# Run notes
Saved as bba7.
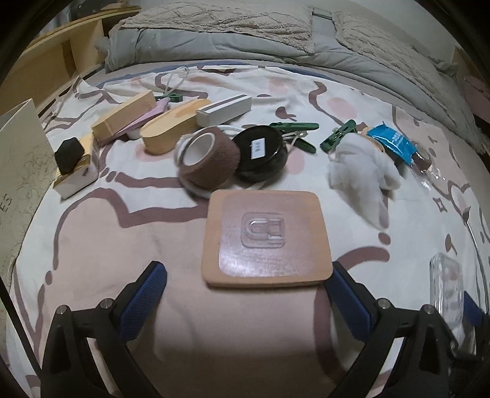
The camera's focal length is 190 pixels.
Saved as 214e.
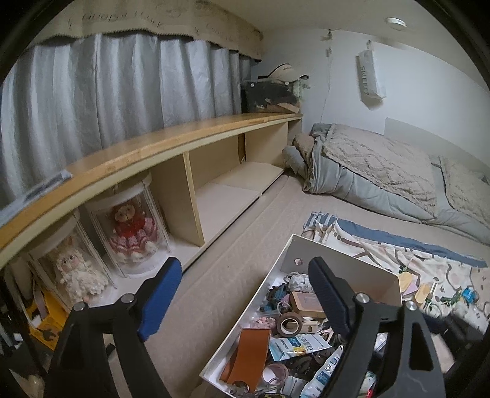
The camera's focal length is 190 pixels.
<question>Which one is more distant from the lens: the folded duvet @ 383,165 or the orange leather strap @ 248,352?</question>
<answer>The farther one is the folded duvet.</answer>
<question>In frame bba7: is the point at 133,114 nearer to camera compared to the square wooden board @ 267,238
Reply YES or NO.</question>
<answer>NO</answer>
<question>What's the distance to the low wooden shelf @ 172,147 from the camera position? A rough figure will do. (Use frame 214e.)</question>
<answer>Somewhere near 31 cm.</answer>
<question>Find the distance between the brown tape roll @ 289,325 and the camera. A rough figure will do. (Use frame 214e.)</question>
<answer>26 cm.</answer>
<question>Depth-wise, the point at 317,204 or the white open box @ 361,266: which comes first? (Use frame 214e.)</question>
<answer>Closer: the white open box @ 361,266</answer>
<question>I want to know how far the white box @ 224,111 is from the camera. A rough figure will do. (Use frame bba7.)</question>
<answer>Roughly 17 cm from the viewpoint.</answer>
